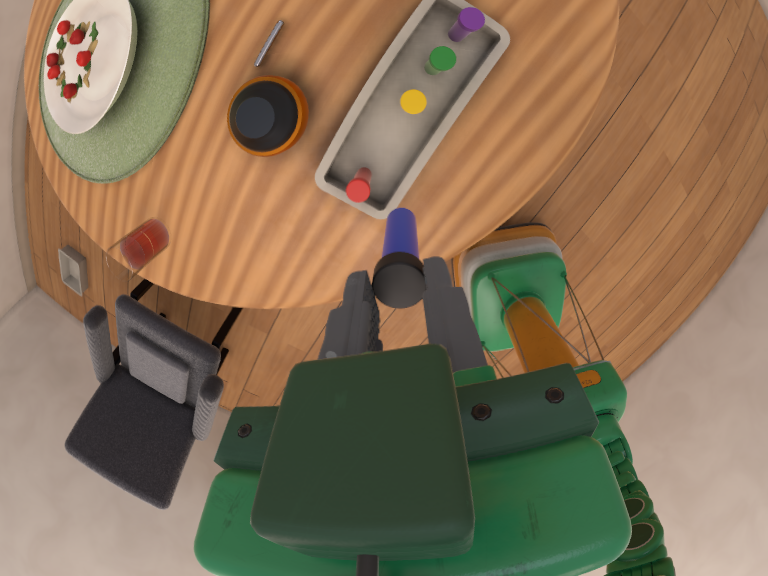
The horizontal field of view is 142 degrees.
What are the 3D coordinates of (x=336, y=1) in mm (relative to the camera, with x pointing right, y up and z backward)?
(-63, 377, -281)

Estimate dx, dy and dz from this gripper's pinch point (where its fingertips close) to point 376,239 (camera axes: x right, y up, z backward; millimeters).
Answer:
(-20, 75, -321)

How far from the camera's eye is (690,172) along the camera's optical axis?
97.7 centimetres

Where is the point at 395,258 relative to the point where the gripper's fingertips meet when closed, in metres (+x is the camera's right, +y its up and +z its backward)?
(-0.003, 0.014, 0.007)

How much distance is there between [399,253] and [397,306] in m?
0.028

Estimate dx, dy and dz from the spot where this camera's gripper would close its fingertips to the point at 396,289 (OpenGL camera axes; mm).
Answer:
(-2, -1, 2)

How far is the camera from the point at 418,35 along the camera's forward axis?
30.8 cm

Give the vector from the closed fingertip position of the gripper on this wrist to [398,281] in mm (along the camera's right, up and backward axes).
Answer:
(-1, 3, 5)

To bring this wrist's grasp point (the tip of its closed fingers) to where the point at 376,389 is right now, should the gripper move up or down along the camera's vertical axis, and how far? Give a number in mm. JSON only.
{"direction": "down", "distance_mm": 17}

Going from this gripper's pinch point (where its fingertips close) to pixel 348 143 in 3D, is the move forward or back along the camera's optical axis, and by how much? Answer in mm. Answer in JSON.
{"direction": "forward", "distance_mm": 237}

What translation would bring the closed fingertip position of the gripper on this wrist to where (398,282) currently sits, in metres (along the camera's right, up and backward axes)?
(-0.001, 0.002, 0.005)

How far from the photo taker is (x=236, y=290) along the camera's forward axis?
53.8 centimetres

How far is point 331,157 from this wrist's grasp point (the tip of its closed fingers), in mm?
288

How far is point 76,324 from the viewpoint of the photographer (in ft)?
5.323

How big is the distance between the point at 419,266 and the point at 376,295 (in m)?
0.027

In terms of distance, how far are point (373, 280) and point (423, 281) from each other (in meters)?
0.025

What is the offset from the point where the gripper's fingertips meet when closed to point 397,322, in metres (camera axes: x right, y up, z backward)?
(0.059, -0.172, -1.372)

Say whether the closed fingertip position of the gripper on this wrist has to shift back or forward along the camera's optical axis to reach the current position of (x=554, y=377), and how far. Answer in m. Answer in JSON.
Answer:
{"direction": "back", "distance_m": 0.093}

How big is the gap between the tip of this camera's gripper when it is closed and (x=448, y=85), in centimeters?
33.6

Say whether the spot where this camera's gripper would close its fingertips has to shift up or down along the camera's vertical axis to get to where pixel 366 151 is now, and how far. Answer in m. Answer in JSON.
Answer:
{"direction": "up", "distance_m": 0.189}
